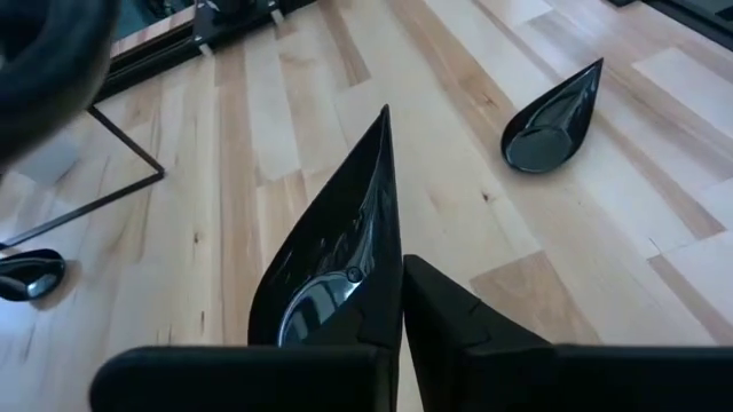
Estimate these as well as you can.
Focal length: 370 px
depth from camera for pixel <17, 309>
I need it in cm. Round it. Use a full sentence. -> The depth of pixel <17, 309> is 33 cm.
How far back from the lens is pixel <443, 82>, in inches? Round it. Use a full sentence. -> From where the picture was taken, pixel <443, 82> is about 13 in away.
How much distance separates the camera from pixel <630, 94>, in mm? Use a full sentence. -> From the viewpoint of this photo, pixel <630, 94> is 262 mm away.
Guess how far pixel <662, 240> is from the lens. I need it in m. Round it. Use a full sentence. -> Measured from the camera, pixel <662, 240> is 0.20 m away.
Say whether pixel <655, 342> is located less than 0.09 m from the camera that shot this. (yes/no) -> no
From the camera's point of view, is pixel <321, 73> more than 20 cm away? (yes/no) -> yes
